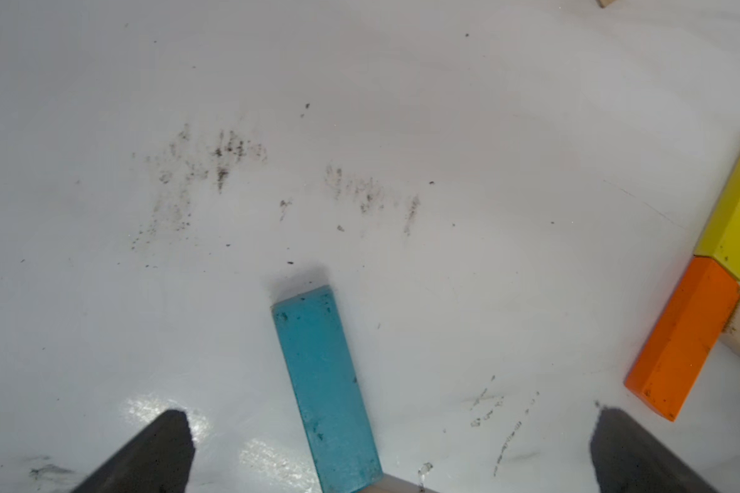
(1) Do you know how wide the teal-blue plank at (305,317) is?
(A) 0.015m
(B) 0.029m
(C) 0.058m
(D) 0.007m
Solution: (B) 0.029m
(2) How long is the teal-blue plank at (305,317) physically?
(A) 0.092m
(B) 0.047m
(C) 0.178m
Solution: (A) 0.092m
